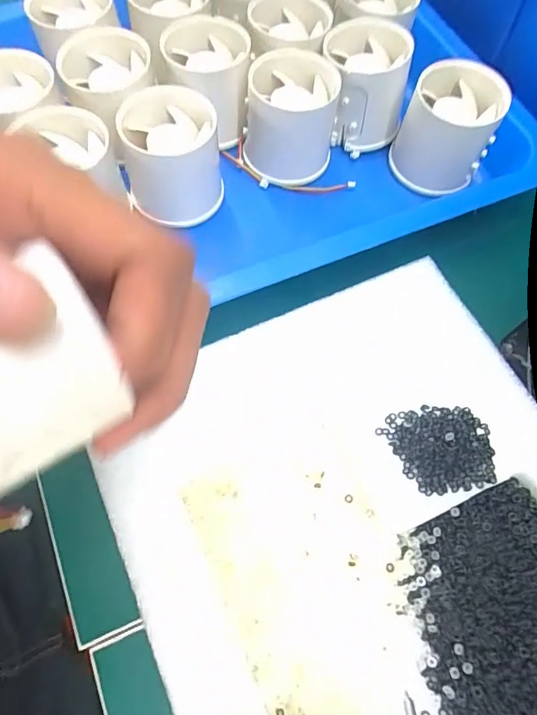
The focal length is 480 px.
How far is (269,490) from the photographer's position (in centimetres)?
20.6

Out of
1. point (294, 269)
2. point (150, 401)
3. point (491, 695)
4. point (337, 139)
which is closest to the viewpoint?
point (150, 401)

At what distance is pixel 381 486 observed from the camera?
200mm

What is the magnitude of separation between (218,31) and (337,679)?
33.6 centimetres

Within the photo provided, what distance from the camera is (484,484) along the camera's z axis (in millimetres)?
196

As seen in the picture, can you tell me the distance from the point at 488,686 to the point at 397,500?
0.234ft

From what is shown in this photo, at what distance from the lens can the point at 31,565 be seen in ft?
1.216

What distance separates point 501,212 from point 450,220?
4.0 centimetres

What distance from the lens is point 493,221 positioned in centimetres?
28.1

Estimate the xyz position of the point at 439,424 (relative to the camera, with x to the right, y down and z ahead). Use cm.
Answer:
(7.3, 2.9, 20.4)

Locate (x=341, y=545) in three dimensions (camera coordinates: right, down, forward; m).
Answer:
(0.031, 0.079, 0.200)

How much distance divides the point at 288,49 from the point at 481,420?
0.227 metres

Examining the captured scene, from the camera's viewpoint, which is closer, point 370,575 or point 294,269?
point 370,575

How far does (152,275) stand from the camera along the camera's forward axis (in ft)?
0.382

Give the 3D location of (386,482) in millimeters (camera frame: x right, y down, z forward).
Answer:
(50, 52, 200)

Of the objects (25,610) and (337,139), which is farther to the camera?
(25,610)

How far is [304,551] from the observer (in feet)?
0.657

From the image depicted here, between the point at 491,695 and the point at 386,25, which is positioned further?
the point at 386,25

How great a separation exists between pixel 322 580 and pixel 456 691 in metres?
0.062

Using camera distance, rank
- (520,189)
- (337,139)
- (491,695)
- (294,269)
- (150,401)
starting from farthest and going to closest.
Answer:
1. (337,139)
2. (520,189)
3. (294,269)
4. (491,695)
5. (150,401)

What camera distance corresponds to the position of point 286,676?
0.178 metres

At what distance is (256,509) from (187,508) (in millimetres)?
29

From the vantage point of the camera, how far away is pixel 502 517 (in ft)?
0.655
